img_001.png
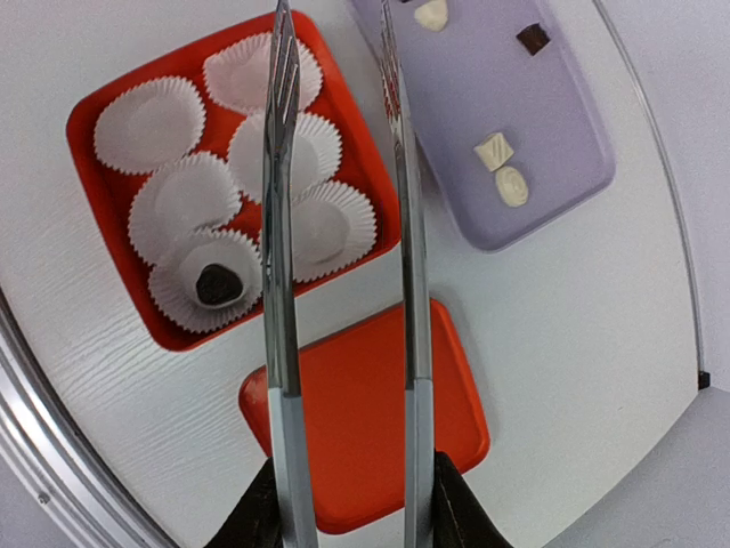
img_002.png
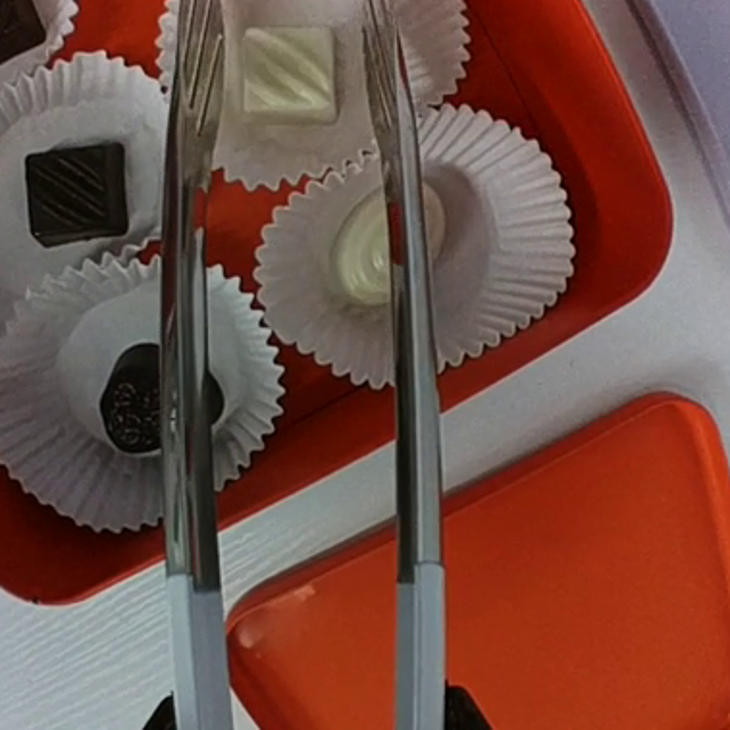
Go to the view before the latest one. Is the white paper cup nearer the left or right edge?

left

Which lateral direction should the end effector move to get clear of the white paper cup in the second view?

right

